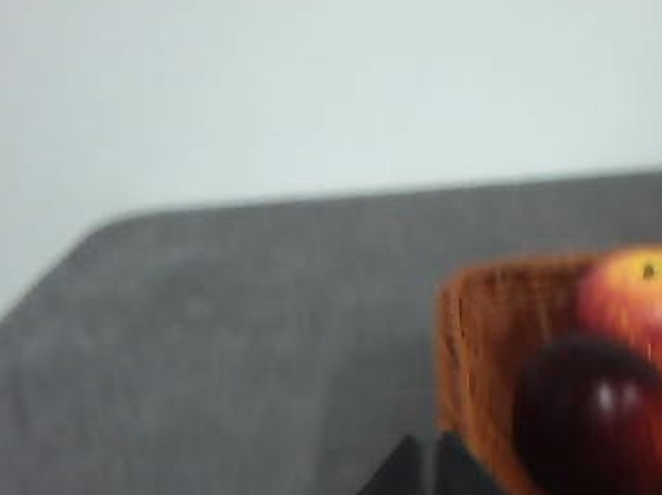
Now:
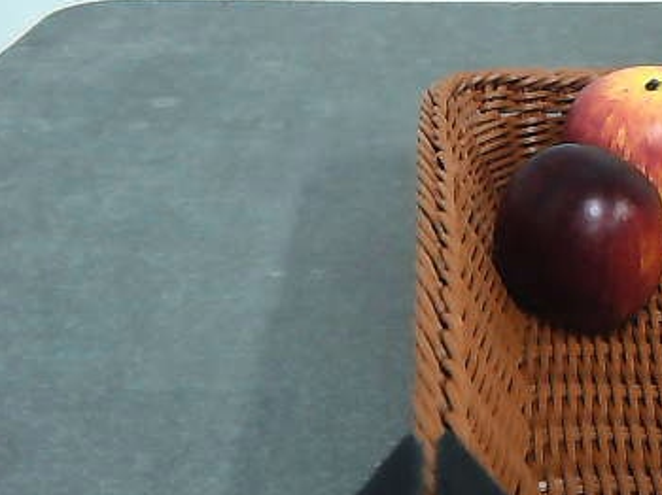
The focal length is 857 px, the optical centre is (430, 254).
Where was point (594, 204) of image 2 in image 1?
[604, 394]
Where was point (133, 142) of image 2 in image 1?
[169, 350]
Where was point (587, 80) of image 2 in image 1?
[589, 267]
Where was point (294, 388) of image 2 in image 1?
out of view
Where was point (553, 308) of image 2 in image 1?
[577, 493]
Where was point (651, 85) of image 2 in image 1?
[648, 274]
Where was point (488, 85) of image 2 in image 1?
[498, 278]
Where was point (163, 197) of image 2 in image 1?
[199, 403]
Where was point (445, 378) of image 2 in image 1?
out of view
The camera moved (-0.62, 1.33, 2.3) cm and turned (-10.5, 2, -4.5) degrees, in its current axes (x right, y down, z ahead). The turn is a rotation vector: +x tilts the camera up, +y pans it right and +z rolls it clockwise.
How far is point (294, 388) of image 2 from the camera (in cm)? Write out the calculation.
Same point in image 1: out of view, so can't triangulate
Estimated depth ≈ 30.7 cm
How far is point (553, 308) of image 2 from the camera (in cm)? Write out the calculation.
Same point in image 1: (577, 493)
Lens distortion: small
With the camera's turn undone = (577, 493) rotated by (10.5, -2, 4.5) degrees = (529, 339)
Disparity in y = 339 - 308 = 31 px
Pixels from centre = 339 - 254 = 85 px
Depth = (focal length · move down - pixels from centre · move ahead) / disparity = (857 · 1.33 - 85 · 2.3) / 31 = (1139.81 - 195.5) / 31 = 944.31 / 31 = 30.5 cm
